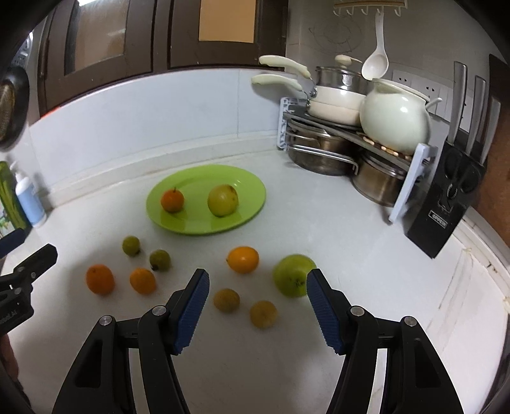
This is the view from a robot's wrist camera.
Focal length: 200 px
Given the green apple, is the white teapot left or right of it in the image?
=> right
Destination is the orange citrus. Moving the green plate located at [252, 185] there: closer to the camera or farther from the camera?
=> closer
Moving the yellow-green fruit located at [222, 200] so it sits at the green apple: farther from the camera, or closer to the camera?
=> closer
